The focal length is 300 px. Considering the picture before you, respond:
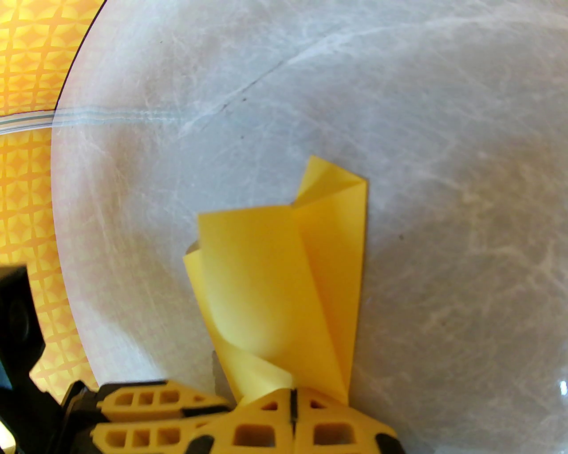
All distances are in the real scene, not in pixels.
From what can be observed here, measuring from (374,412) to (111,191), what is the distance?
19.4cm

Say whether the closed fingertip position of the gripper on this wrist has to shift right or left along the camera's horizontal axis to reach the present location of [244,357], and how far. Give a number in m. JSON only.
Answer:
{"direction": "left", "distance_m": 0.018}

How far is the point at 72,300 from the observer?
43.5 cm

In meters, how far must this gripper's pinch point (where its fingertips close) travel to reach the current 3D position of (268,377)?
0.010

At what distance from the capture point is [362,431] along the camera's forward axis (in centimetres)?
6.3

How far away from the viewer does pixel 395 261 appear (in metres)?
0.064

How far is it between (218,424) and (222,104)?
9.7 cm

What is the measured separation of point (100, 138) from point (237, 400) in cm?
20.3

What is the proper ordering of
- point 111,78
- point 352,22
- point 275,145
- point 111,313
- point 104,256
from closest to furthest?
point 352,22 < point 275,145 < point 111,78 < point 104,256 < point 111,313

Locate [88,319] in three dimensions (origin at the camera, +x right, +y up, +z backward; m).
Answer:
(-0.278, -0.105, -0.331)

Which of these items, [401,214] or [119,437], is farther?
[119,437]

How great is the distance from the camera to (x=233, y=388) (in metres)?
0.115

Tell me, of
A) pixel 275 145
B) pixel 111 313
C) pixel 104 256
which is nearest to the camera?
pixel 275 145

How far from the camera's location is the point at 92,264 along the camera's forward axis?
24.1 centimetres

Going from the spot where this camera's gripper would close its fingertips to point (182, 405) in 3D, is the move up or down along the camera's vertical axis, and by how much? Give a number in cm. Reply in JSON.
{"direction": "down", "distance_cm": 2.0}

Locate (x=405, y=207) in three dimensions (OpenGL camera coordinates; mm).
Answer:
(25, 8, -61)

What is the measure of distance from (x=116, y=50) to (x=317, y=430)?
250mm

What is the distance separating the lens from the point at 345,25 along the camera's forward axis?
0.190ft

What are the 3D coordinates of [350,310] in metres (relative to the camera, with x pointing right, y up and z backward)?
(0.016, -0.017, -0.073)

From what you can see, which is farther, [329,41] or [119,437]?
[119,437]

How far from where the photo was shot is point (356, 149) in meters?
0.065

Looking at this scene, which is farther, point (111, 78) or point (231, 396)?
point (111, 78)

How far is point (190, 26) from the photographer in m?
0.095

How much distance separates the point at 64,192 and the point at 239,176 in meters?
0.387

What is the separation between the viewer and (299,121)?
7.3cm

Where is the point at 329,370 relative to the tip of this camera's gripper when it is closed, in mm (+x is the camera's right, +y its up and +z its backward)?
(9, 13, 12)

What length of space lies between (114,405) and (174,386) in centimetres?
3.3
